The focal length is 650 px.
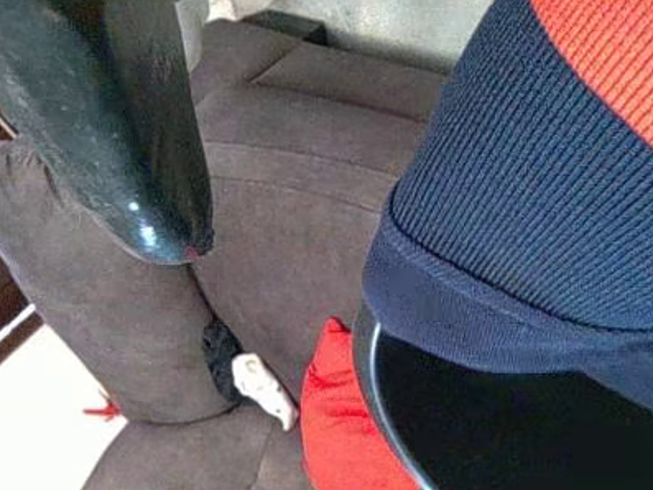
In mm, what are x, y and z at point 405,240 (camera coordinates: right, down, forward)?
(15, -1, 120)

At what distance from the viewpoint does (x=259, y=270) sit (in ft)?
2.728

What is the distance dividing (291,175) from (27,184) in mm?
327

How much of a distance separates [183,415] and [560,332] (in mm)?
890

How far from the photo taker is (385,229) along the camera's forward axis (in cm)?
12.8

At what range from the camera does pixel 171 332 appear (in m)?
0.885

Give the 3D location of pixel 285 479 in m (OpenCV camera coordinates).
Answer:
(-0.060, 0.337, 0.922)

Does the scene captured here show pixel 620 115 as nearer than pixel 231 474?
Yes

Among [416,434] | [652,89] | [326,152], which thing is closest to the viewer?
[652,89]

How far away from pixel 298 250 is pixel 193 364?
0.813 ft

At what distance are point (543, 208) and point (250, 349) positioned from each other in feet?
2.824

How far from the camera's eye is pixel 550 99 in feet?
0.263

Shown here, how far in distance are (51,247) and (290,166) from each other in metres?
0.321

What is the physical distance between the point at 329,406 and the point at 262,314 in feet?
0.498

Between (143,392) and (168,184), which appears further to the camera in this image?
(143,392)

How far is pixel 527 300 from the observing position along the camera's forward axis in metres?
0.105

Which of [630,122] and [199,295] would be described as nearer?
[630,122]

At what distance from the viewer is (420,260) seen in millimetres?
118

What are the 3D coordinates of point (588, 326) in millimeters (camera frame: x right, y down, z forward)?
(42, 13, 103)

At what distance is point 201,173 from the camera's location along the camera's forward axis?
0.320ft

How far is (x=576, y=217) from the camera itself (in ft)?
0.283

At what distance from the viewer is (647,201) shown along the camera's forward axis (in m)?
0.077

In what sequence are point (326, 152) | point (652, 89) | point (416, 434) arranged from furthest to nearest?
point (326, 152)
point (416, 434)
point (652, 89)
